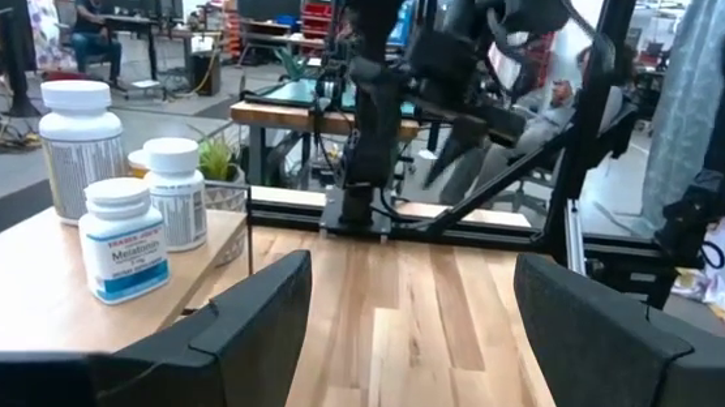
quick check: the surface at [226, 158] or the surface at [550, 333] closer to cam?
The surface at [550, 333]

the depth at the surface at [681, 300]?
Roughly 93.3 inches

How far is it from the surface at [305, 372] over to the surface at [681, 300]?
Roughly 107.8 inches

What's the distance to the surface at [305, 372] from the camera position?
Roughly 18.5 inches

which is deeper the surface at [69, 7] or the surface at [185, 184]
The surface at [69, 7]

